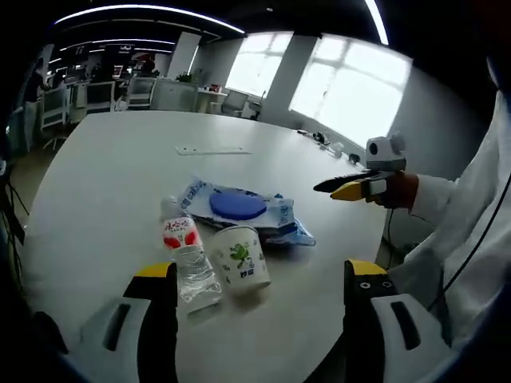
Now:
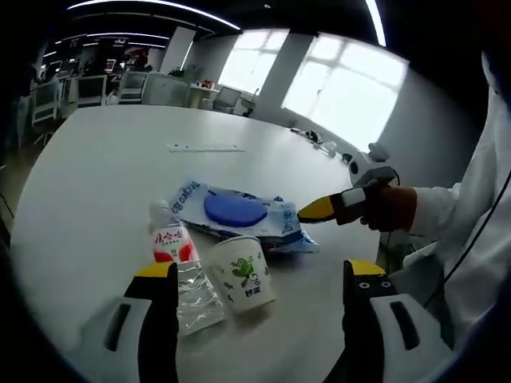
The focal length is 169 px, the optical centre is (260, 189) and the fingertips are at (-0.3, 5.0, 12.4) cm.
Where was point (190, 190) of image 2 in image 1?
[197, 188]
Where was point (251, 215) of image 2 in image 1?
[251, 209]
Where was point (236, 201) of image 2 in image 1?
[239, 198]
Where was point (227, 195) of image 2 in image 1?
[231, 193]
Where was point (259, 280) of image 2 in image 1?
[253, 263]
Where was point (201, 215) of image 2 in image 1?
[207, 209]
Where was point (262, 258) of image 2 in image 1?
[257, 245]
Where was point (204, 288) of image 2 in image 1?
[205, 268]
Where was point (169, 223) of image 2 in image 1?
[178, 215]
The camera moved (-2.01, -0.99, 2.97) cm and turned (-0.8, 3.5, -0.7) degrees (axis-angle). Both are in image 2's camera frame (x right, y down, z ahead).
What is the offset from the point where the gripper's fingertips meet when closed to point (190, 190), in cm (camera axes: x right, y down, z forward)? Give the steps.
Same point in image 1: (197, 188)
Lens distortion: small
Corrected for the turn = (197, 188) rotated by (0.8, -3.5, 0.7) degrees = (185, 185)
Parallax in x = 185 - 190 = -5 px, too small to triangulate
Depth: about 29.0 cm
Right of the camera: about -12.9 cm
Down from the camera: about 0.1 cm
Offset = (right, down, depth) - fingertips = (-12.9, 0.1, 29.0) - (-0.3, 5.0, 12.4) = (-12.6, -4.9, 16.6) cm
Between the fingers? no
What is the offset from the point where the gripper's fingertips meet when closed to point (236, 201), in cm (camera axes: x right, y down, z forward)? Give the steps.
Same point in image 1: (239, 198)
Lens distortion: small
Corrected for the turn = (239, 198) rotated by (0.8, -3.5, 0.7) degrees = (228, 195)
Parallax in x = 228 - 236 = -8 px, too small to triangulate
Depth: about 29.8 cm
Right of the camera = (x - centre x) * depth / focal length = (236 - 260) * 29.8 / 169 = -4.2 cm
Down from the camera = (y - centre y) * depth / focal length = (201 - 189) * 29.8 / 169 = 2.1 cm
Offset = (right, down, depth) - fingertips = (-4.2, 2.1, 29.8) - (-0.3, 5.0, 12.4) = (-3.9, -2.9, 17.4) cm
Between the fingers? no
